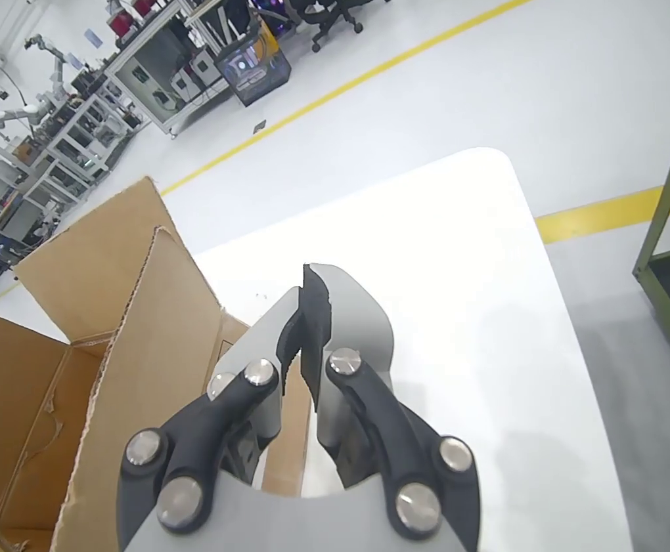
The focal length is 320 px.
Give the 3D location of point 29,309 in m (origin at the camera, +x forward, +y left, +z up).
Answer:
(3.001, 3.319, -0.353)

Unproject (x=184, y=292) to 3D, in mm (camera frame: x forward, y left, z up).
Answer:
(186, 94, -10)

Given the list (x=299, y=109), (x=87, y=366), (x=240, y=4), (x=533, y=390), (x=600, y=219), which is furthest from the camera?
(x=240, y=4)

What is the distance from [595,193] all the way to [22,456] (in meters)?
1.385

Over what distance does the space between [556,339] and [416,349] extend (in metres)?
0.123

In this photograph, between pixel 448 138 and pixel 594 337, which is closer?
pixel 594 337

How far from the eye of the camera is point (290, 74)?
8.376 ft

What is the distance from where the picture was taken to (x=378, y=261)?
41.2cm

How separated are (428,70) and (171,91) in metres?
2.650

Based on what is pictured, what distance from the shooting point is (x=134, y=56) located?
2.761 meters

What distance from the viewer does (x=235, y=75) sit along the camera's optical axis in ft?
8.234

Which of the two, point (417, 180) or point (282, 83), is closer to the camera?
point (417, 180)

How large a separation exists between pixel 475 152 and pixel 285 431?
408 millimetres

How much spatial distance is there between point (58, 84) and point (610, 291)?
6.038 meters

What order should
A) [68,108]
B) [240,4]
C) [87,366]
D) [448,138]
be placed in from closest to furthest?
1. [87,366]
2. [448,138]
3. [240,4]
4. [68,108]

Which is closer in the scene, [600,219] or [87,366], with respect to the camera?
[87,366]

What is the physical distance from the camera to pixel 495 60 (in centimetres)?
146.5

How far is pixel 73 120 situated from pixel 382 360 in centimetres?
533.7

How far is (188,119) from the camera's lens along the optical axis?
3.388m

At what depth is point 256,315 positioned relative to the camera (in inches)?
18.61

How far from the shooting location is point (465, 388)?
29.1cm

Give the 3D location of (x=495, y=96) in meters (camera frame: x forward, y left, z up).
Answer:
(1.352, -0.665, 0.752)

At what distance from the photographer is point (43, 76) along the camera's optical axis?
4132 mm
